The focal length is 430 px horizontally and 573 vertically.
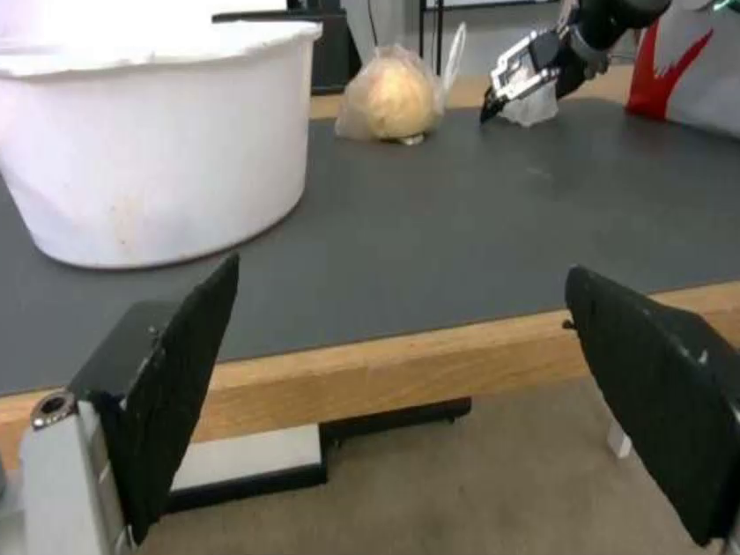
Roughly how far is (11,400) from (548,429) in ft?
4.216

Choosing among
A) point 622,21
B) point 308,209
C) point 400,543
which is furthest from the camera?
point 400,543

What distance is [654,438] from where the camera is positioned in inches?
3.64

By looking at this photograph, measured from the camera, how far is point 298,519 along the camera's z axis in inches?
41.07

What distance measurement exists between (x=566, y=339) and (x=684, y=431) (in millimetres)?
138

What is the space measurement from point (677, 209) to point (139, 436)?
1.159 ft

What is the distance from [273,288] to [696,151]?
40.9cm

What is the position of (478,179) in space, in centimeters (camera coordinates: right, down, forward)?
(9.1, -6.2, 36.2)

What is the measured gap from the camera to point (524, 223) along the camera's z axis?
0.974ft

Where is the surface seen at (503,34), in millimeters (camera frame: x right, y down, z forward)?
(933, -1272, 3002)

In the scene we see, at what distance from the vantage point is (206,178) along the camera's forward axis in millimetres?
247

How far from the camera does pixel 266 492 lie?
43.25 inches

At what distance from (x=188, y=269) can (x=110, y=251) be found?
0.046 m

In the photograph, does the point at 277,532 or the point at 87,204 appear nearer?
the point at 87,204

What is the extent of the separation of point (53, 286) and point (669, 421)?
0.292 m

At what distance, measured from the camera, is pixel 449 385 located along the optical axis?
0.700ft

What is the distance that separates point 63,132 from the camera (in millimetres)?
223

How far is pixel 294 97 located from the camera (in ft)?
0.860

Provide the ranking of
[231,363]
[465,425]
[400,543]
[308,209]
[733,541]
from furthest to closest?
[465,425] > [400,543] > [308,209] > [231,363] > [733,541]

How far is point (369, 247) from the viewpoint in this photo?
0.275m

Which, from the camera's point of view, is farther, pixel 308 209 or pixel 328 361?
pixel 308 209

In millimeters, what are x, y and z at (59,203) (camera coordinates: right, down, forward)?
(-176, -32, 240)

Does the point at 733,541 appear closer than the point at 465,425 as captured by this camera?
Yes
